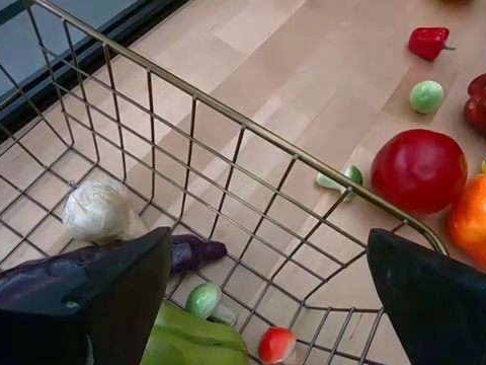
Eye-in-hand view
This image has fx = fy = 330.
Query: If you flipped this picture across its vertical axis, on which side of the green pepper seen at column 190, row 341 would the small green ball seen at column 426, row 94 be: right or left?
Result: left
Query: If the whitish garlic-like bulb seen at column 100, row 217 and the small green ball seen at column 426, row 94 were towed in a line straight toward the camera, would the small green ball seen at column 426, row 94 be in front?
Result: no
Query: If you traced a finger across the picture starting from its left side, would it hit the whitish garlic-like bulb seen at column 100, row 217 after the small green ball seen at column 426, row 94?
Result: no
